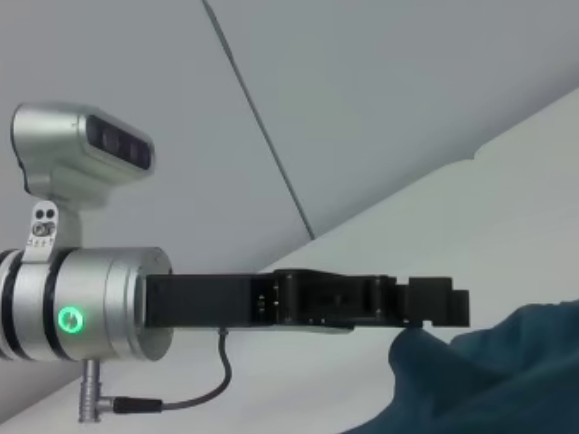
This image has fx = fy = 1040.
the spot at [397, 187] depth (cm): 98
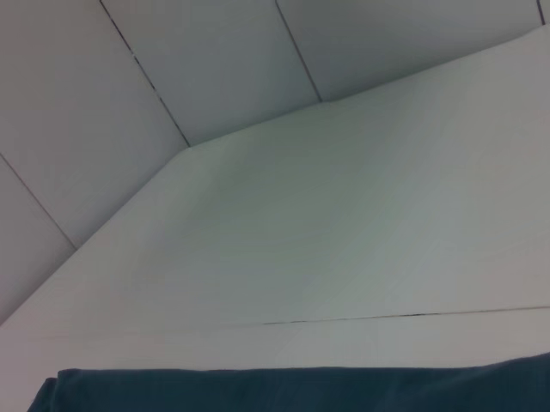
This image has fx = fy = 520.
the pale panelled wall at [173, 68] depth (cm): 110
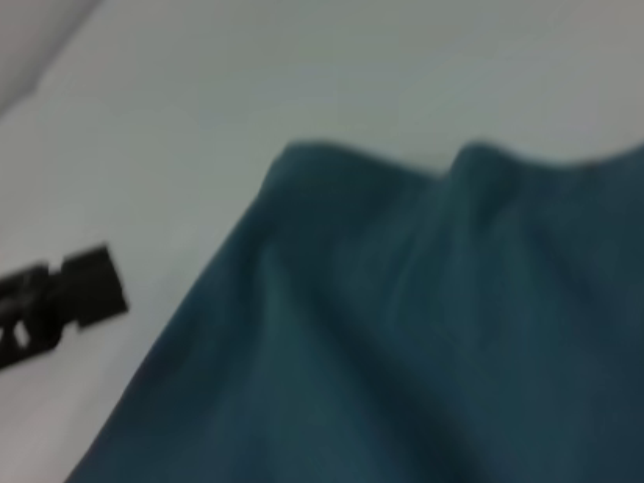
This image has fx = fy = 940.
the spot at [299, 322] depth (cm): 36
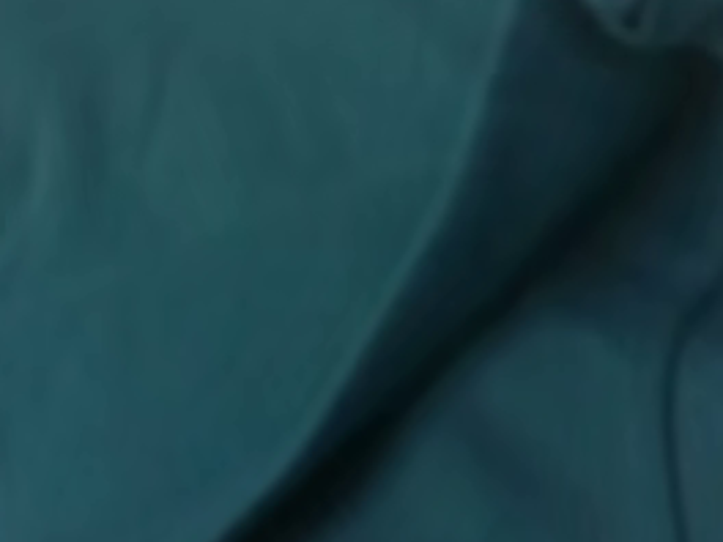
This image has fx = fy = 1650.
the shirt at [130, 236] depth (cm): 37
